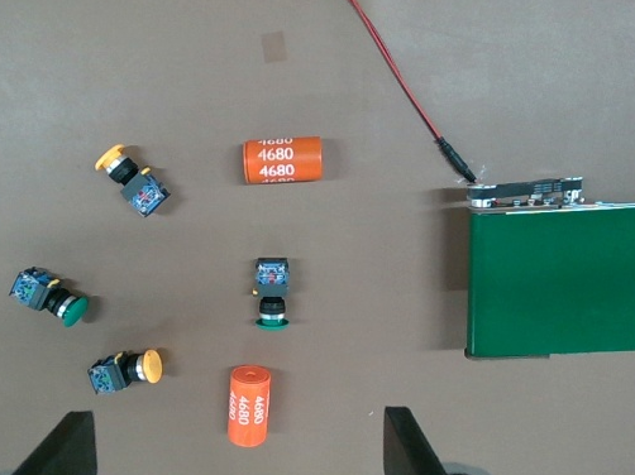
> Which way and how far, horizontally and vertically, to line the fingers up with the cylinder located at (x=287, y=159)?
You'd go 24 mm to the right and 109 mm up.
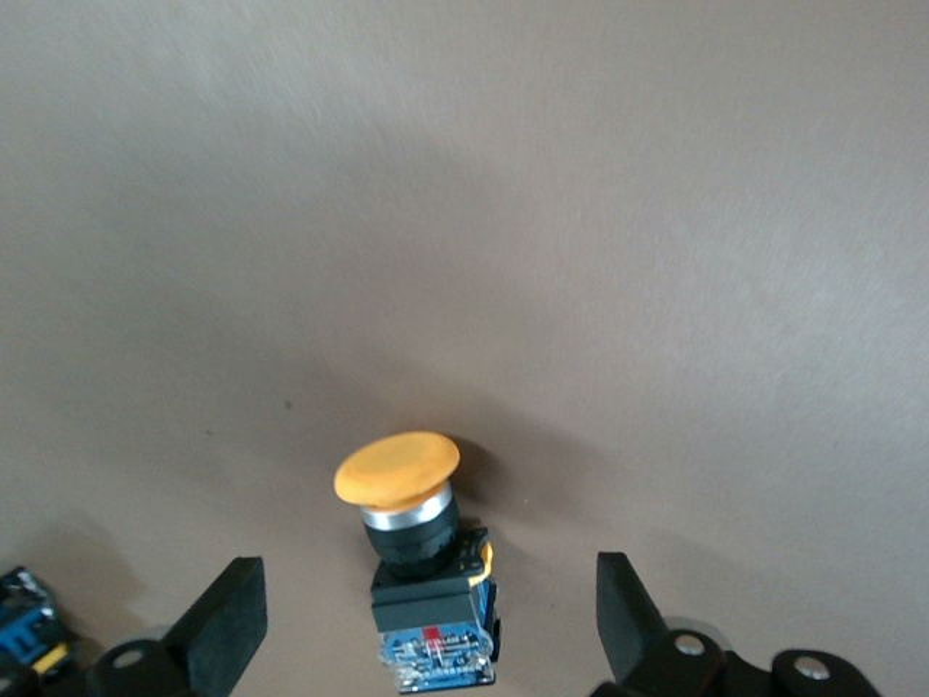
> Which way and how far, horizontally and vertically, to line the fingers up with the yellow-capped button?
You'd go 11 mm to the left and 27 mm up.
